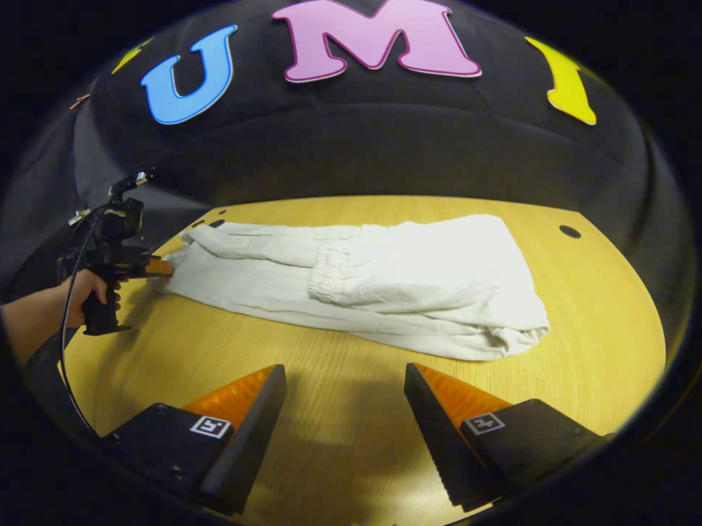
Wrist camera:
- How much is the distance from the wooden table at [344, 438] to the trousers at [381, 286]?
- About 18 cm.
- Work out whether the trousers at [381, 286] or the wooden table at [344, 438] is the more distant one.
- the trousers
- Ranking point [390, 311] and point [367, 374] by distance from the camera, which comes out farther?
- Farther: point [390, 311]
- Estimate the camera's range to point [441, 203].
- Maybe 49 cm.
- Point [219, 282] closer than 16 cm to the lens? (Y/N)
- N
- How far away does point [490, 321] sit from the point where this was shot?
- Point [490, 321] sits about 19 cm away.
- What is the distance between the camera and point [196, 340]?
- Roughly 24 cm.
